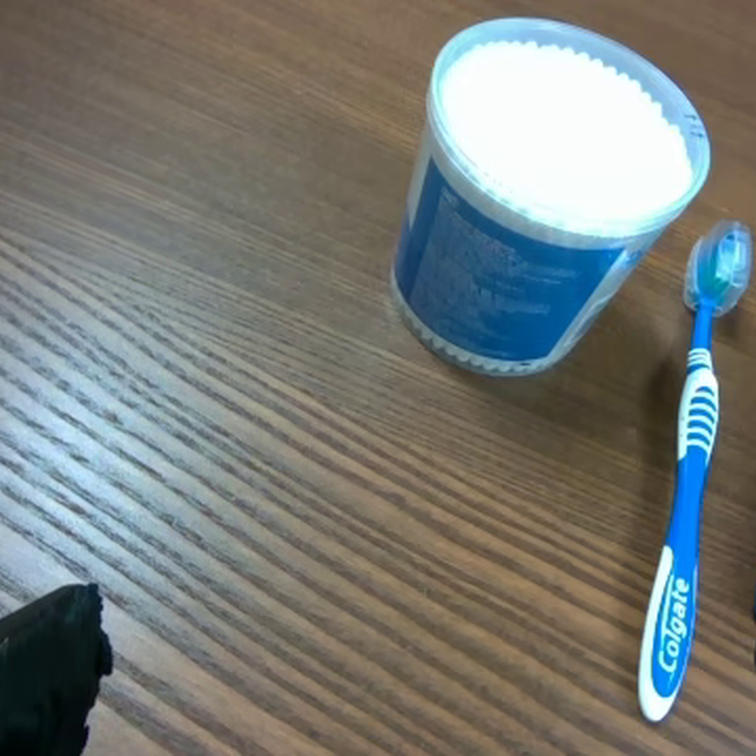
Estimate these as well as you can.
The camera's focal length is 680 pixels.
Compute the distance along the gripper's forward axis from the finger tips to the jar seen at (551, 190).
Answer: 4.3 inches.
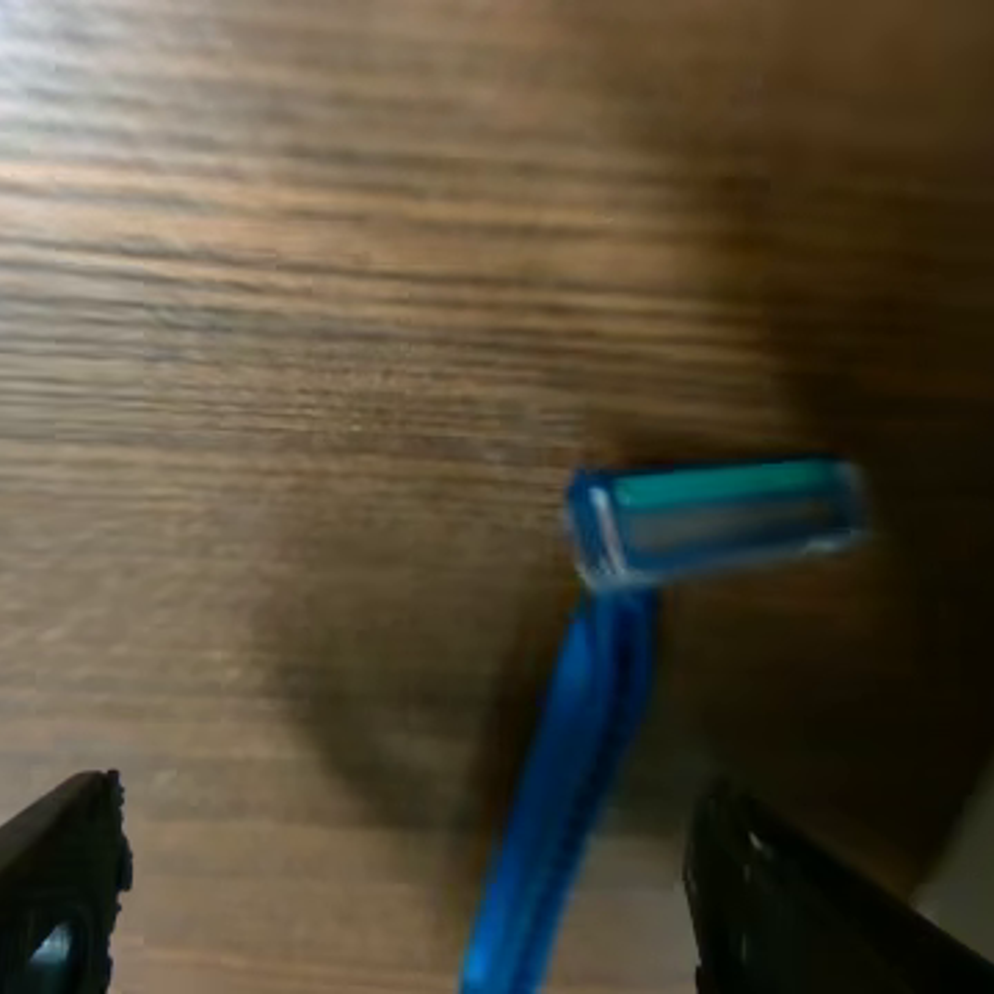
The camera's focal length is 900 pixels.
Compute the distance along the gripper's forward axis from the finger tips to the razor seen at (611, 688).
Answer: 1.2 inches.
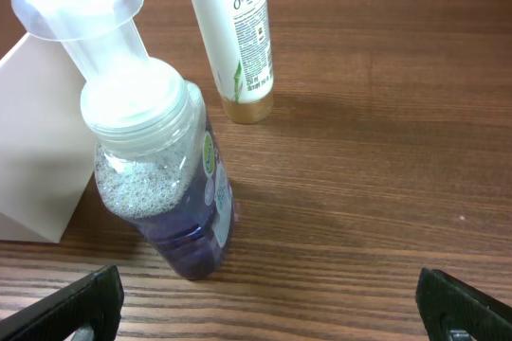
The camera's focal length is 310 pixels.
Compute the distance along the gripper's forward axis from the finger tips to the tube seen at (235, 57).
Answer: 6.5 inches.
